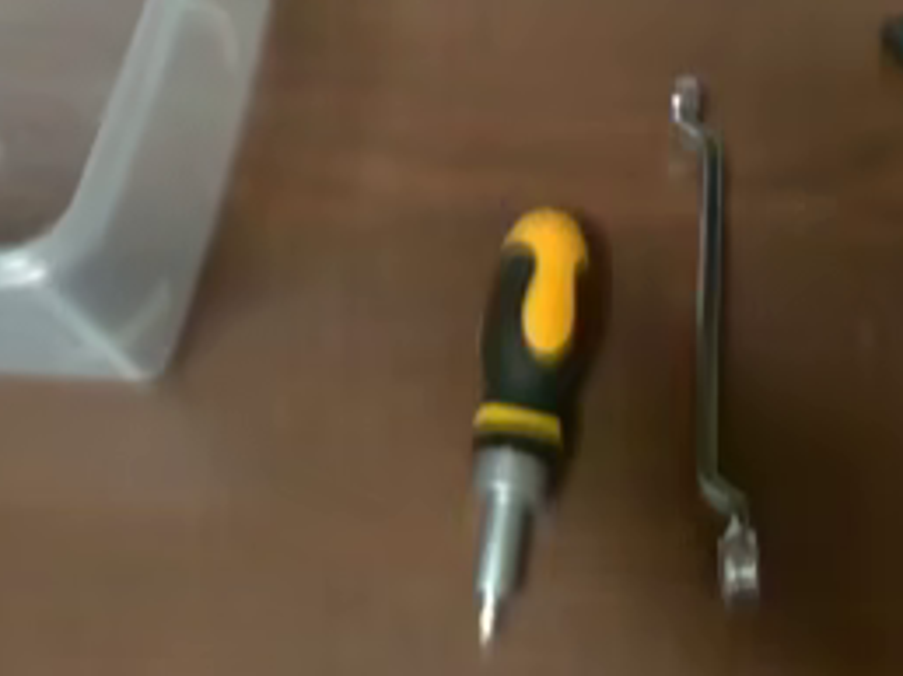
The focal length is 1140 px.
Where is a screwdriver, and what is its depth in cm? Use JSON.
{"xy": [537, 348], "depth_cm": 30.6}
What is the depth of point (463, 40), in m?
0.396
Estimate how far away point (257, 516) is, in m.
0.315
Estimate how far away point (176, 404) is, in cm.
33.3
